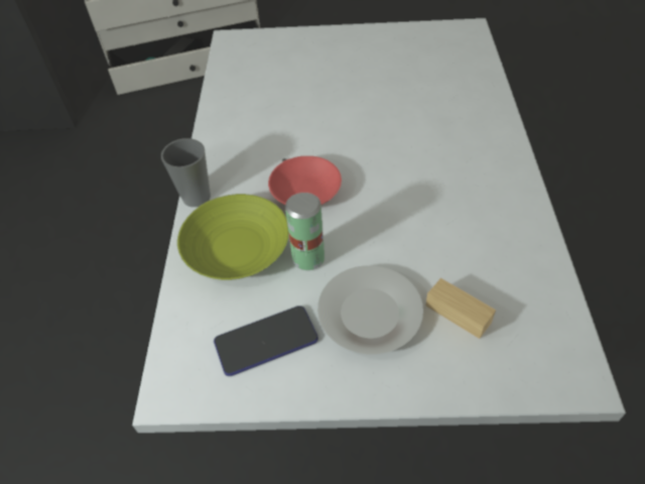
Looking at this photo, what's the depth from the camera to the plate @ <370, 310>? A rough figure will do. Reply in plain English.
Somewhere near 0.89 m.

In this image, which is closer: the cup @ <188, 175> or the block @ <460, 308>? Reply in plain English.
The block is the nearer one.

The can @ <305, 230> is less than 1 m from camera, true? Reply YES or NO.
YES.

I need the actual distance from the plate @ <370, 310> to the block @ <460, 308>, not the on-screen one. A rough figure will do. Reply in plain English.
Close to 0.13 m.

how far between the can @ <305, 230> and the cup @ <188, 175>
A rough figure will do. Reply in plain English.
Looks like 0.25 m.

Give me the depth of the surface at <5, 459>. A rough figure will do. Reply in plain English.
Maybe 1.52 m.

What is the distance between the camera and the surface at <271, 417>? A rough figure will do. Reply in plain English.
About 0.79 m from the camera.

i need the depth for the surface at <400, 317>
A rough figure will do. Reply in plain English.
Approximately 0.87 m.

